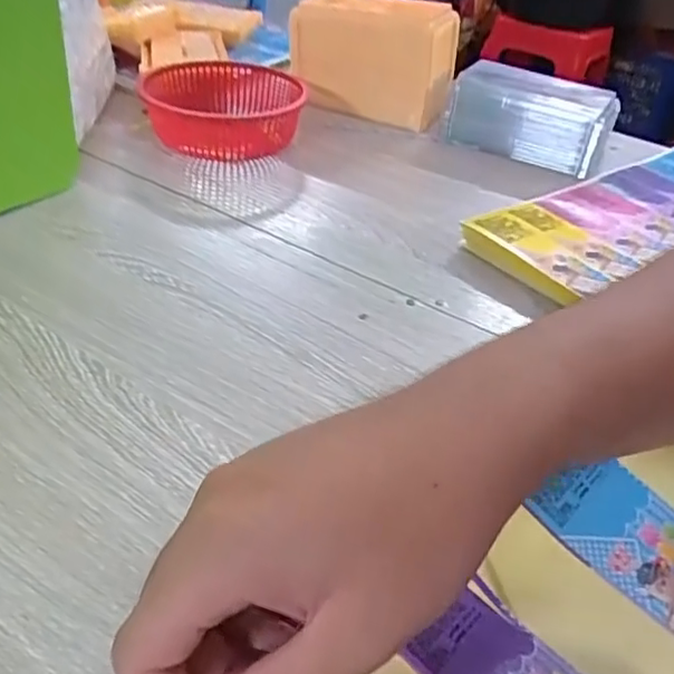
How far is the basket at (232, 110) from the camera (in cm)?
58.3
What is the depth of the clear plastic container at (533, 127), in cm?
60.8
